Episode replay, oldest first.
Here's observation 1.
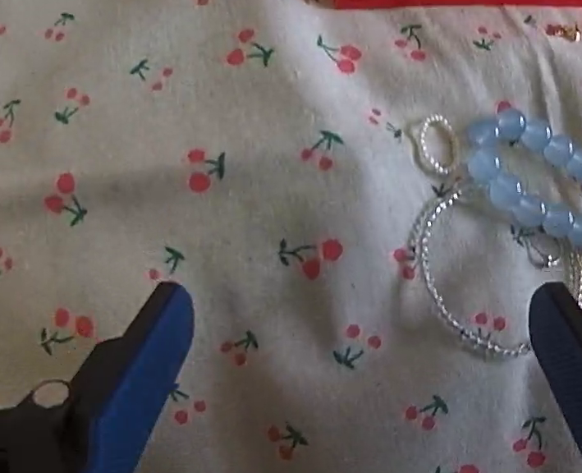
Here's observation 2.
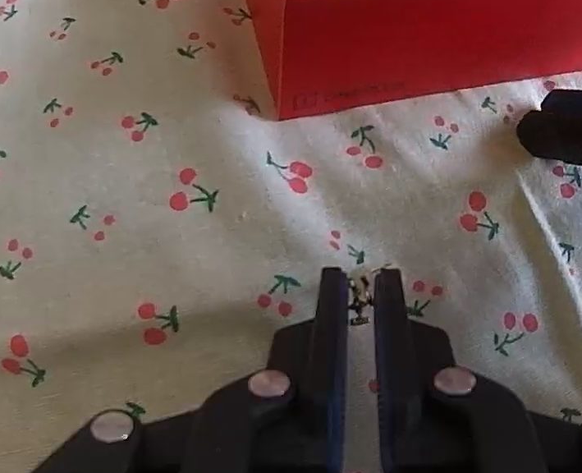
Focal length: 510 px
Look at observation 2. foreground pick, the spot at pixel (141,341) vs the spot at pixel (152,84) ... the spot at pixel (141,341)
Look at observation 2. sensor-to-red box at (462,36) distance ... 14.8 centimetres
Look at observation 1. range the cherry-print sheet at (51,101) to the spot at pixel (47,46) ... 2.5 centimetres
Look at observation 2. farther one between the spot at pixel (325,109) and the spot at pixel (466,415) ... the spot at pixel (325,109)
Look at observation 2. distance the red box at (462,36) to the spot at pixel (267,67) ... 6.8 centimetres
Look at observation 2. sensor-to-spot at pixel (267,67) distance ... 16.9 centimetres
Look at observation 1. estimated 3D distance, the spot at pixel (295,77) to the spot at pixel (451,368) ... 10.5 centimetres
